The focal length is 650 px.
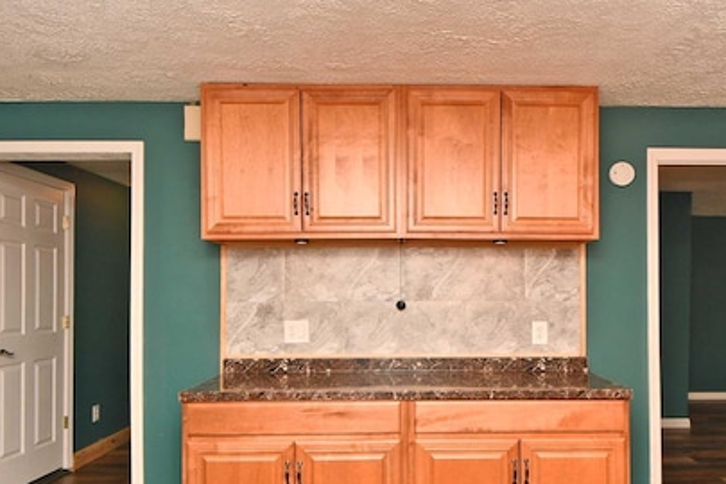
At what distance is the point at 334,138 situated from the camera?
3162 mm

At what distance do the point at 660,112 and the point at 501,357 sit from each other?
1.60 meters

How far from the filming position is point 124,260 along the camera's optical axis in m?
5.81

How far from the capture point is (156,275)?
11.7ft

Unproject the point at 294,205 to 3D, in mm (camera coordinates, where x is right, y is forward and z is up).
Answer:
(-317, 3141, 170)

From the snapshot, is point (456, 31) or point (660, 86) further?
point (660, 86)

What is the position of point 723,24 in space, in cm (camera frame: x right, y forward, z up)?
(136, 243, 82)

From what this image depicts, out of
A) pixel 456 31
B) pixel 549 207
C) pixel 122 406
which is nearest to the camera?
pixel 456 31

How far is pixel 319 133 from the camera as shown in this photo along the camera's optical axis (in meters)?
3.17

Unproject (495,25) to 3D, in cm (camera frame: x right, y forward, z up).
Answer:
(51, 250, 81)

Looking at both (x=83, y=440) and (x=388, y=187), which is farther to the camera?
(x=83, y=440)

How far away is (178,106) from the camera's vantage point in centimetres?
364

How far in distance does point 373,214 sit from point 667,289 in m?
4.29

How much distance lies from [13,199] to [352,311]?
7.75 feet

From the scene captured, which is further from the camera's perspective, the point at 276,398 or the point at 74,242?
the point at 74,242

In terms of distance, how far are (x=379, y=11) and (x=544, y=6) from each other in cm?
59

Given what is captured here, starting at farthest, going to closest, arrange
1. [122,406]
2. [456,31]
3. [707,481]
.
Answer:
[122,406], [707,481], [456,31]

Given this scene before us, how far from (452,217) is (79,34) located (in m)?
1.73

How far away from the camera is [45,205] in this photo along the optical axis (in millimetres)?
4635

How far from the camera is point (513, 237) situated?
3111mm

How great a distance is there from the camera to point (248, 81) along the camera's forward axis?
3183 millimetres

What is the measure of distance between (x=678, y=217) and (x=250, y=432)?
16.7 ft

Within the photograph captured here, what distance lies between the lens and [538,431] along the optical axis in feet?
8.97
